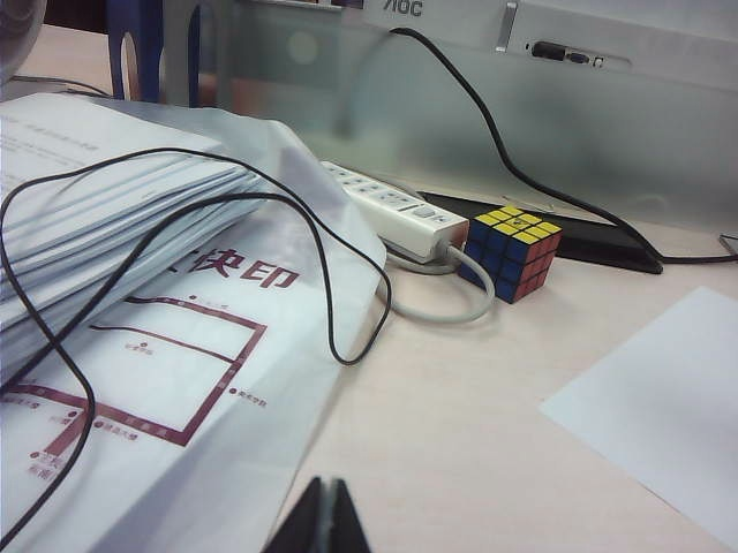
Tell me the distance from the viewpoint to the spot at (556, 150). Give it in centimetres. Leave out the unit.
62.8
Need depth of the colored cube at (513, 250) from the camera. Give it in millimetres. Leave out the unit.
421
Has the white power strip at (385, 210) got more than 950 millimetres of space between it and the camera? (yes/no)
no
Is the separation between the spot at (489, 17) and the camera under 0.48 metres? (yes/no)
no
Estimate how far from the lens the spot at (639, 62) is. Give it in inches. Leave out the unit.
27.1
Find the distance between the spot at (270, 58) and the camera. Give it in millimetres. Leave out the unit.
609
